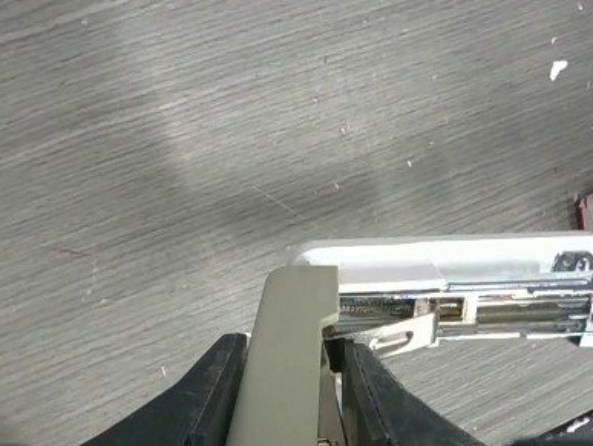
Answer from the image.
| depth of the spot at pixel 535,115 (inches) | 10.9 |
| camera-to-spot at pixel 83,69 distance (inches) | 8.5 |
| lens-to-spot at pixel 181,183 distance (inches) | 9.2 |
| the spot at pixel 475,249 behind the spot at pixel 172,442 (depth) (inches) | 4.1 |
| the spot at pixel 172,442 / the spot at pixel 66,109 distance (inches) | 6.5 |
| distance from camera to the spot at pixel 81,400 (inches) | 9.4 |
